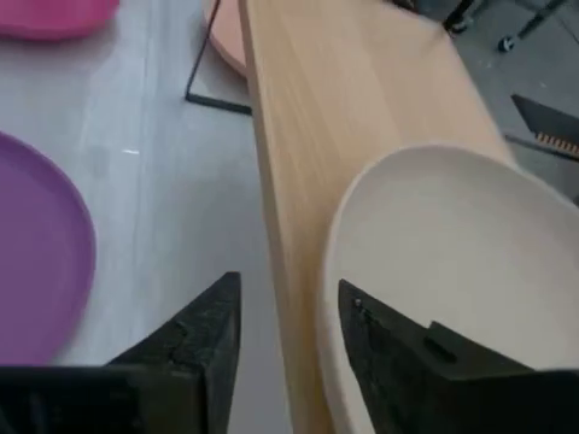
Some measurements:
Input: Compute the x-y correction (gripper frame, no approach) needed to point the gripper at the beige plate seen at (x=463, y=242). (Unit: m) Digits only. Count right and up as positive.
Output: [0.097, -0.023]
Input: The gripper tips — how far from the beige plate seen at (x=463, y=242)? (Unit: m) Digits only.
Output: 0.129
